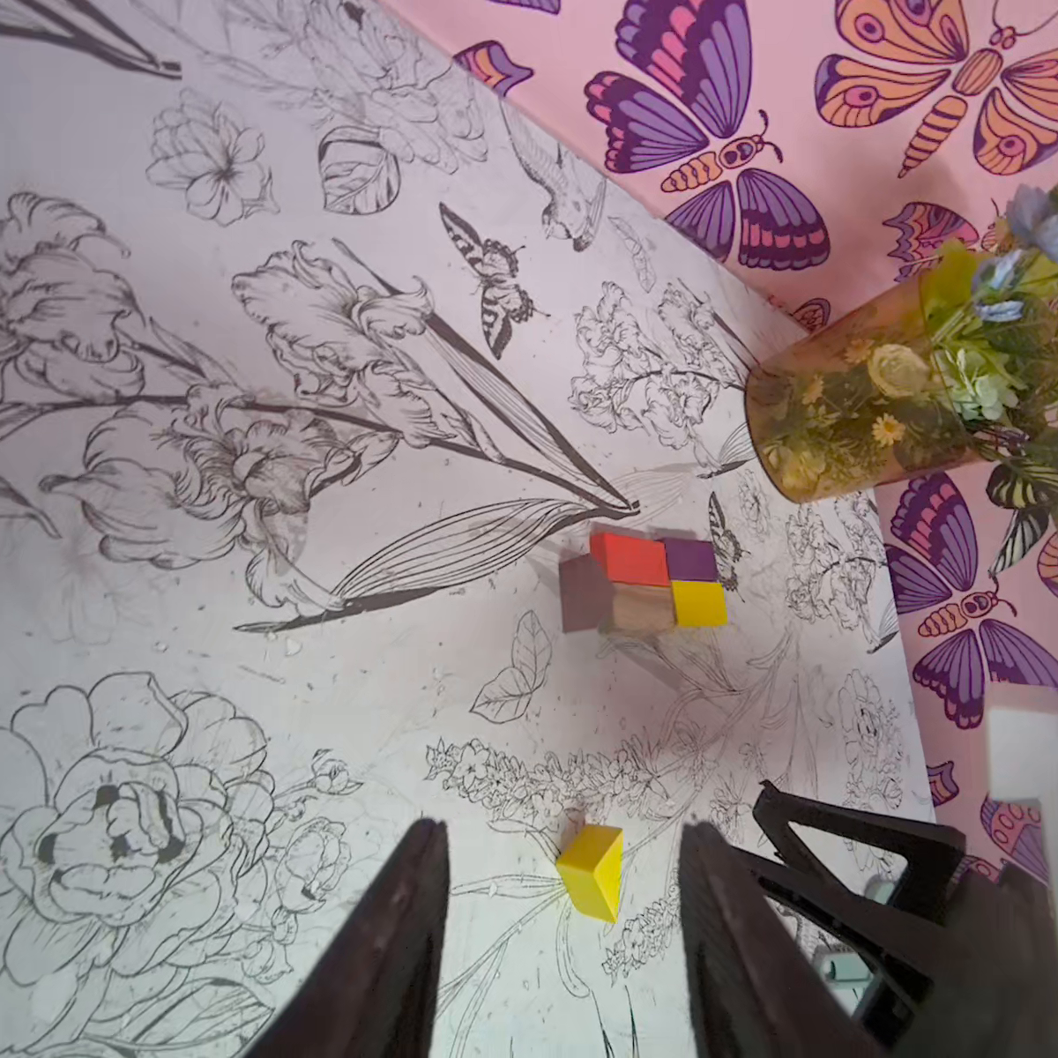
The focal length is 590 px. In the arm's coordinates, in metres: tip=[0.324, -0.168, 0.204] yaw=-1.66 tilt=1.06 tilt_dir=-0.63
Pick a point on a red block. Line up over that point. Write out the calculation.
Red block: pixel (635, 560)
Going straight down, the gripper lands at: (233, 807)
Gap right in the image ≈ 0.214 m
Gap up in the image ≈ 0.135 m
Image right, in the arm's axes = (cos(yaw), sin(yaw)) = (cos(-1.66), sin(-1.66)) = (-0.089, -0.996)
Image up, in the arm's axes = (-sin(yaw), cos(yaw)) = (0.996, -0.089)
Move = gap right · image right + gap up · image up = 0.214 · (-0.089, -0.996) + 0.135 · (0.996, -0.089) = (0.115, -0.225) m
Target = tip + move = (0.324, -0.168) + (0.115, -0.225) = (0.439, -0.393) m
Distance to move = √(0.115² + (-0.225)²) = 0.253 m
Already lined up (within 0.02 m)? 0.253 ≥ 0.02, so no
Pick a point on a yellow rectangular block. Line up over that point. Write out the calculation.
Yellow rectangular block: pixel (588, 868)
Going straight down, the gripper lands at: (233, 807)
Gap right in the image ≈ 0.165 m
Gap up in the image ≈ -0.031 m
Image right, in the arm's axes = (cos(yaw), sin(yaw)) = (cos(-1.66), sin(-1.66)) = (-0.089, -0.996)
Image up, in the arm's axes = (-sin(yaw), cos(yaw)) = (0.996, -0.089)
Move = gap right · image right + gap up · image up = 0.165 · (-0.089, -0.996) + (-0.031) · (0.996, -0.089) = (-0.046, -0.162) m
Target = tip + move = (0.324, -0.168) + (-0.046, -0.162) = (0.278, -0.330) m
Distance to move = √((-0.046)² + (-0.162)²) = 0.168 m
Already lined up (within 0.02 m)? 0.168 ≥ 0.02, so no
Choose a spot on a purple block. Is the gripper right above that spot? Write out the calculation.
Purple block: pixel (688, 553)
Going straight down, the gripper lands at: (233, 807)
Gap right in the image ≈ 0.273 m
Gap up in the image ≈ 0.152 m
Image right, in the arm's axes = (cos(yaw), sin(yaw)) = (cos(-1.66), sin(-1.66)) = (-0.089, -0.996)
Image up, in the arm's axes = (-sin(yaw), cos(yaw)) = (0.996, -0.089)
Move = gap right · image right + gap up · image up = 0.273 · (-0.089, -0.996) + 0.152 · (0.996, -0.089) = (0.127, -0.285) m
Target = tip + move = (0.324, -0.168) + (0.127, -0.285) = (0.451, -0.453) m
Distance to move = √(0.127² + (-0.285)²) = 0.312 m
Lined up (within 0.02 m)? 0.312 ≥ 0.02, so no
